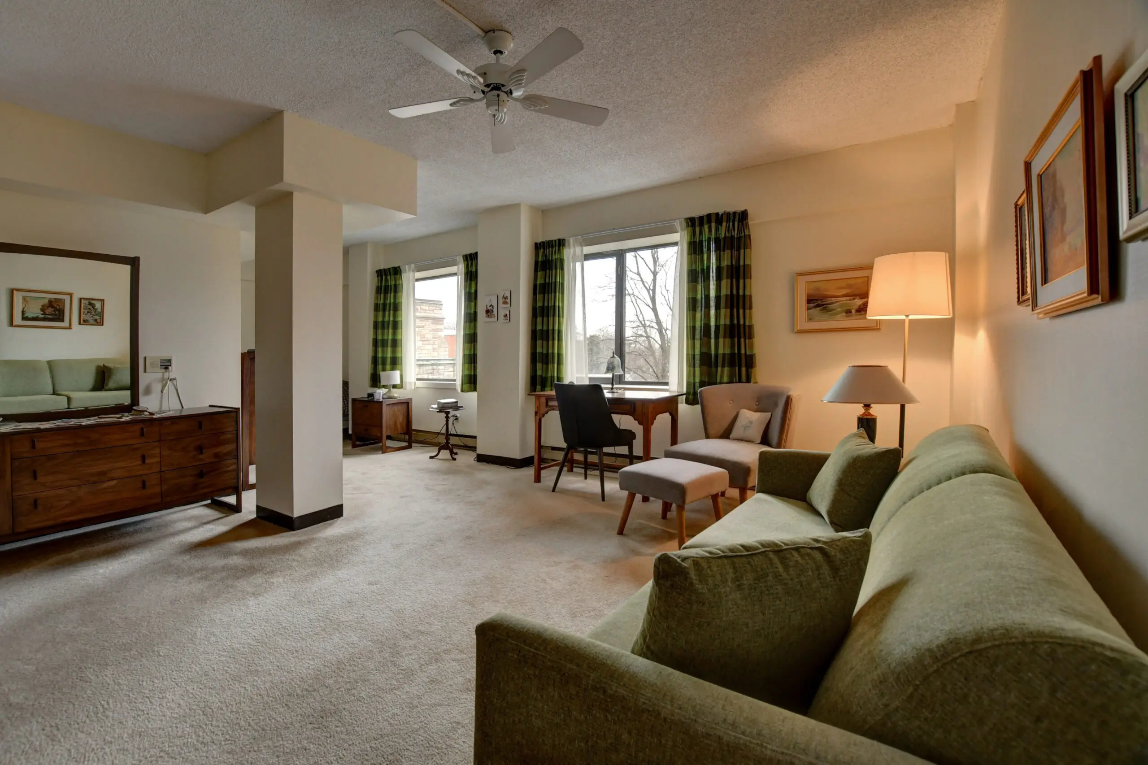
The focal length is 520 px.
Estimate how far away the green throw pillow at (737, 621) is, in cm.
84.6
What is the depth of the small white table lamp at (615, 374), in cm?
478.9
